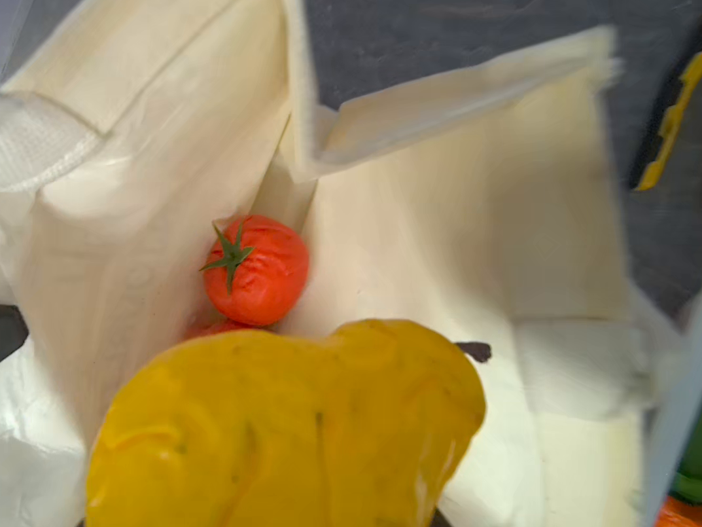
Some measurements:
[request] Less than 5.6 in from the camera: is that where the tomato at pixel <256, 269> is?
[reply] No
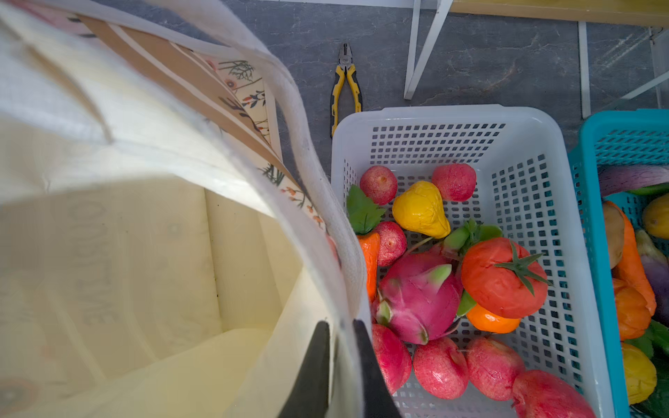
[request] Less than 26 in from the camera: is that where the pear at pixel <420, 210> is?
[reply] Yes
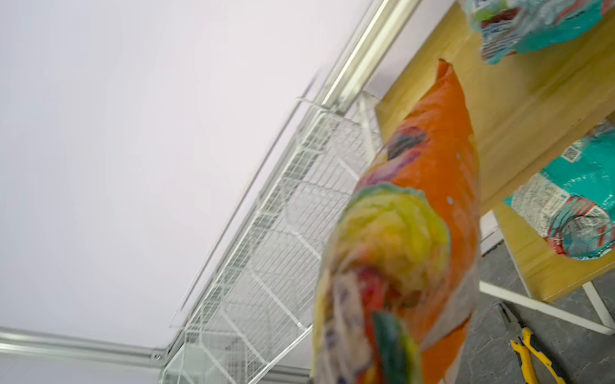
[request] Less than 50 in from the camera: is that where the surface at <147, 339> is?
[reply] Yes
